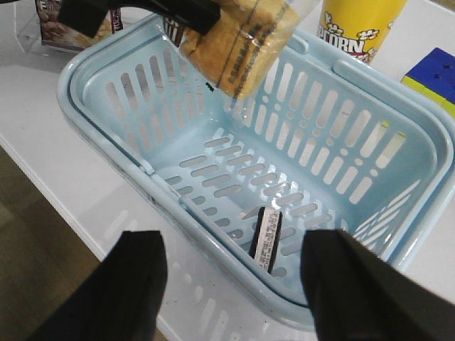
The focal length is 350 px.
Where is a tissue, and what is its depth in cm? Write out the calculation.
Pixel: (268, 238)
Opposite edges: (253, 236), (279, 242)
Span in pixels = sqrt((279 - 253)^2 + (242 - 236)^2) = 27 px
Real span: about 2.7 cm
Depth = focal length * real span / span in pixels = 350 * 2.7 / 27 = 35.0 cm
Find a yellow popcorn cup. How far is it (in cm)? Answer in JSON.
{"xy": [355, 24], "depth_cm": 46.7}
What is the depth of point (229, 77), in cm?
30.5
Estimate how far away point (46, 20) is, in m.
0.553
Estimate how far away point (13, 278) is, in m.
1.222
